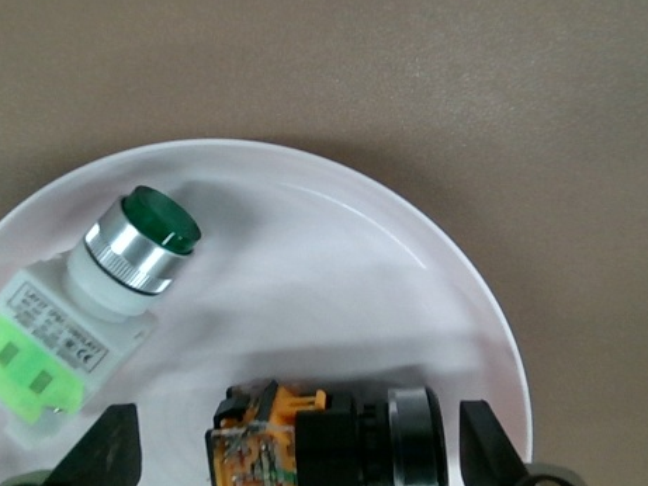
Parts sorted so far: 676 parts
Q: Estimate depth: the point at <291, 94>.
A: Roughly 16.4 cm.
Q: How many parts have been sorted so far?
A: So far, 676 parts have been sorted.
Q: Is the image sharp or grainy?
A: It is a little soft and grainy, though the main objects are still easy to make out.
Q: depth of the orange switch seen at <316, 460>
A: Roughly 15.5 cm from the viewpoint.
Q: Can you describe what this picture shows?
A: A white round plate holds a push-button switch with a green cap and another black and orange component, with dark gripper fingers visible at the bottom edge.
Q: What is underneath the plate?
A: A plain brown surface
